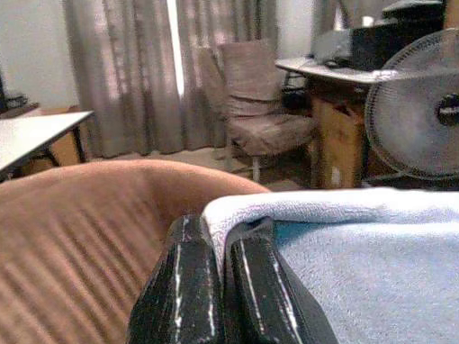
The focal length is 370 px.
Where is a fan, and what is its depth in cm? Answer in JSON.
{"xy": [418, 100], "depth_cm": 110.3}
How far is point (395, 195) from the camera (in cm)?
11.1
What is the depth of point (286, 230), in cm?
10.3
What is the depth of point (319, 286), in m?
0.096
